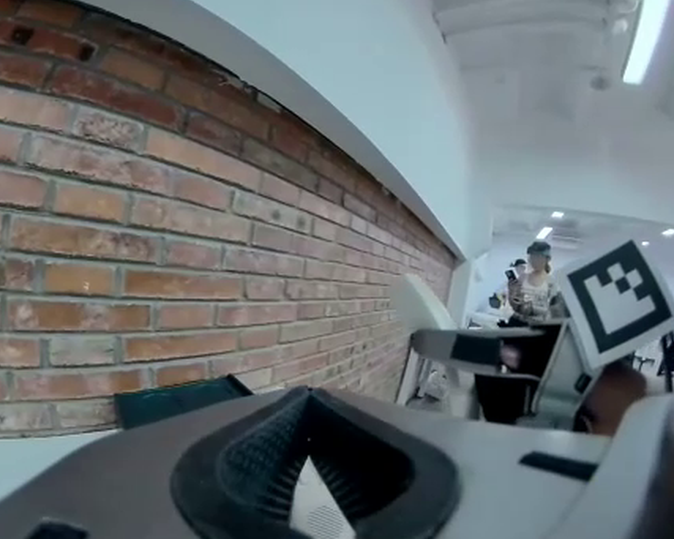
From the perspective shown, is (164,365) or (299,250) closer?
(164,365)

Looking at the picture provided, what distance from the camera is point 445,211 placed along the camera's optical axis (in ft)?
4.371

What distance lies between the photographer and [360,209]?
2.748ft

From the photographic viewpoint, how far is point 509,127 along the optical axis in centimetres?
253.6

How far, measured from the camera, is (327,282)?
737 mm

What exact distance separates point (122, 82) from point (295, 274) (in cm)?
54.9

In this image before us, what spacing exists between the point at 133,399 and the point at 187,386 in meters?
0.109

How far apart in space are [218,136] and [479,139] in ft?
11.276

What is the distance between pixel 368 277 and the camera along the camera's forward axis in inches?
37.76

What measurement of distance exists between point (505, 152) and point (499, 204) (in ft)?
2.346

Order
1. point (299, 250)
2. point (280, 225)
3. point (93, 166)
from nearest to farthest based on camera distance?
1. point (93, 166)
2. point (280, 225)
3. point (299, 250)

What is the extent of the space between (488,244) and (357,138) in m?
2.791

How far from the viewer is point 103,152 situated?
237 millimetres

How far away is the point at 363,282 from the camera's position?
3.056 feet

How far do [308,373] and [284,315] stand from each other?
0.817 feet

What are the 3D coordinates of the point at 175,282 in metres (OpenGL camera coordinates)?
(-0.285, -0.023, -0.367)

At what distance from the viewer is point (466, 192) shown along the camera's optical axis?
2030 mm

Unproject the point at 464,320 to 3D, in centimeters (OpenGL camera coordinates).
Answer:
(147.0, -57.2, -258.0)

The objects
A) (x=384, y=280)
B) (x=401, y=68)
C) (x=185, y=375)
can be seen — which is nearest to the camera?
(x=185, y=375)

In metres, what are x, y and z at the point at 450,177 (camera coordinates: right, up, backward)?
(0.720, 0.569, -1.395)

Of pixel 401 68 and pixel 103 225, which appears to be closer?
pixel 103 225

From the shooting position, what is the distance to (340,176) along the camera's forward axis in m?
0.716

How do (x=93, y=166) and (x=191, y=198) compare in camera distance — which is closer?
(x=93, y=166)
